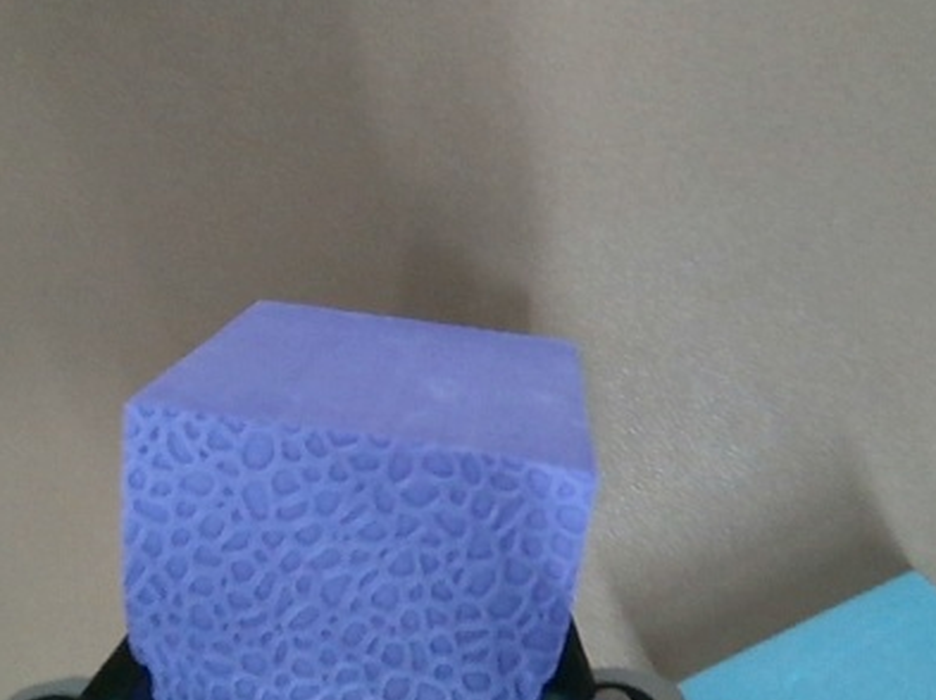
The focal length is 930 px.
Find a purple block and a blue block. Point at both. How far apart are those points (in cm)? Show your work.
Purple block: at (358, 494), depth ≈ 11.3 cm
Blue block: at (899, 663), depth ≈ 17.5 cm
Difference in the image plane ≈ 11.0 cm
Depth difference = 17.5 − 11.3 = 6.2 cm
Distance = √(difference in the image plane² + depth difference²) = √(11.0² + 6.2²) = 12.6 cm
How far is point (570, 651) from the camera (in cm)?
13.0
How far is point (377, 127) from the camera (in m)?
0.194
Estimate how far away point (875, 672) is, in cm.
17.7
